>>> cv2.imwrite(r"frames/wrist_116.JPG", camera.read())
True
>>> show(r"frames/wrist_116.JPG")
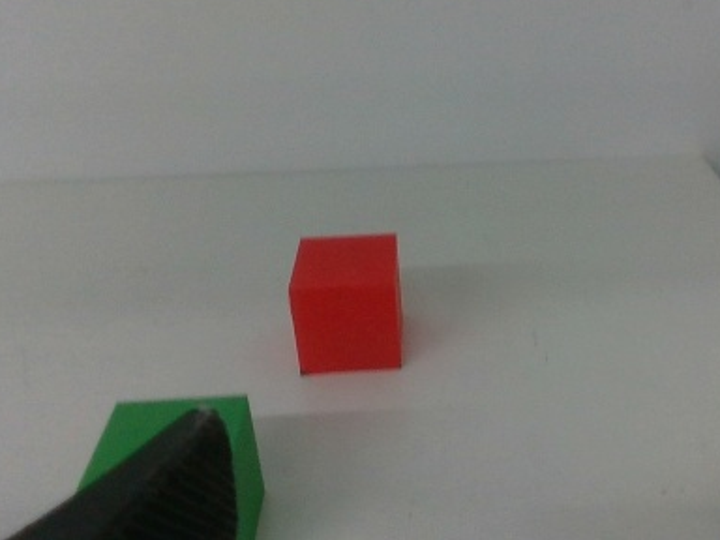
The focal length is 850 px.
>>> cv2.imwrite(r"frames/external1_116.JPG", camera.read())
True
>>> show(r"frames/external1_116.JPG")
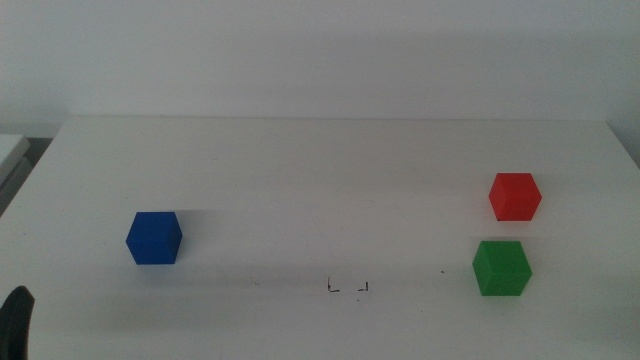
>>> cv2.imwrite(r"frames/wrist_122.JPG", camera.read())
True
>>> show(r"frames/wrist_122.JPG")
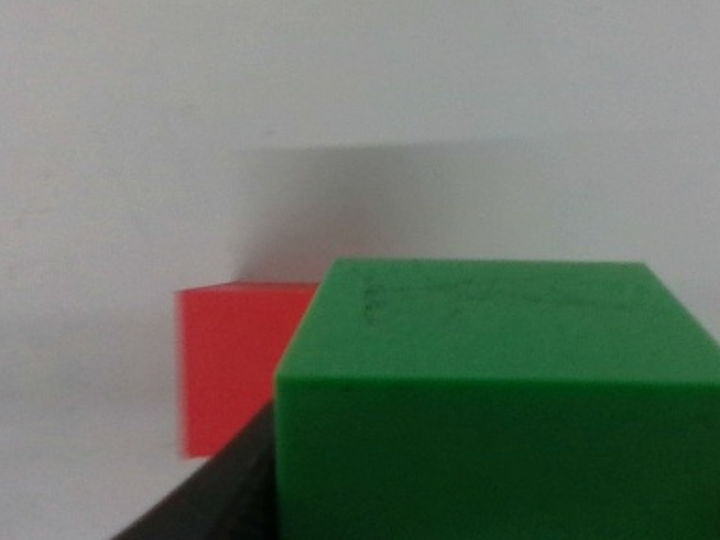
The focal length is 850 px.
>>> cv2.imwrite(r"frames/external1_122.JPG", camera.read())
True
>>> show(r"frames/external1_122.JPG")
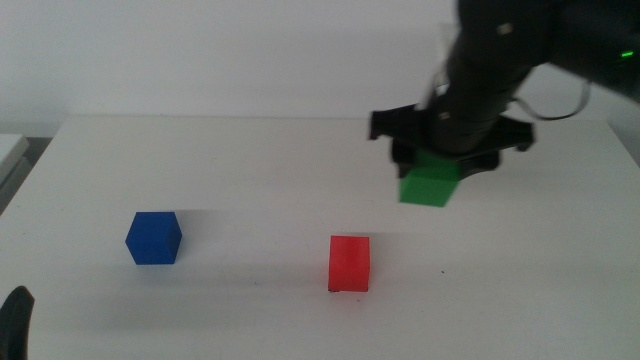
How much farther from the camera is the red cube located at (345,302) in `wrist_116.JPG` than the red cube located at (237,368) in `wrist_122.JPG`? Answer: 15.7 cm
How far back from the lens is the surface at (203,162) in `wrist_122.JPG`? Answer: 30.9 cm
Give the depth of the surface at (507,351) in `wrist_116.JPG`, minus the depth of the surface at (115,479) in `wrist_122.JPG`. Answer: 9.4 cm
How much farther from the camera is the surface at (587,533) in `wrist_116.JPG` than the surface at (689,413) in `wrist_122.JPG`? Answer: 22.5 cm
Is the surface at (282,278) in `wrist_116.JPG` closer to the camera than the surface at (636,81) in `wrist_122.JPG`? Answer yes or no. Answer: No
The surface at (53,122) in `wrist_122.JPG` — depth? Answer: 31.7 cm
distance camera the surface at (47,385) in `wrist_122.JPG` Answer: 32.5 cm
